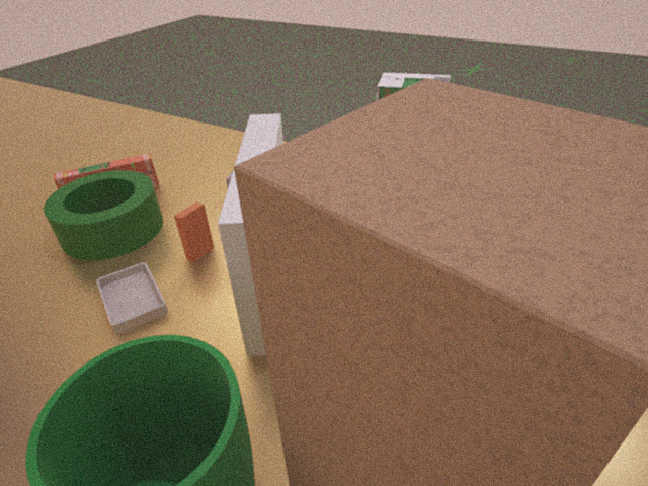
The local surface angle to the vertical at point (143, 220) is 0°.
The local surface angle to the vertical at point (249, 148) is 90°.
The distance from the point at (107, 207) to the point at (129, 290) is 160 mm.
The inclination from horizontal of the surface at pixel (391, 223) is 0°.
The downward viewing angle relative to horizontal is 37°.
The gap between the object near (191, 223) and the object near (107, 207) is 62 mm.
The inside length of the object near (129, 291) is 71 mm.
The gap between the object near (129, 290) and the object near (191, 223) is 39 mm.
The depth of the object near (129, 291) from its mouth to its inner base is 9 mm.
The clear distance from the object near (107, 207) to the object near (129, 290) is 41 mm.
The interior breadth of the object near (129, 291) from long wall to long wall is 45 mm.
